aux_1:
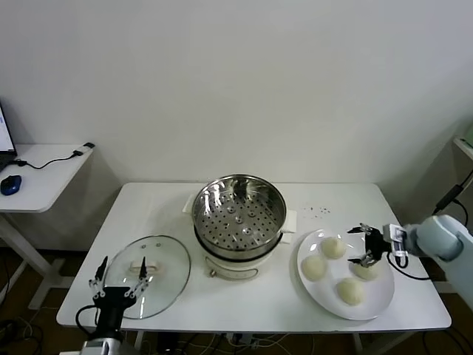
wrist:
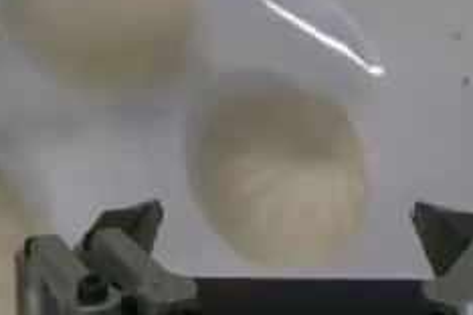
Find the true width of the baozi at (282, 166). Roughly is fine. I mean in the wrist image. 3 inches
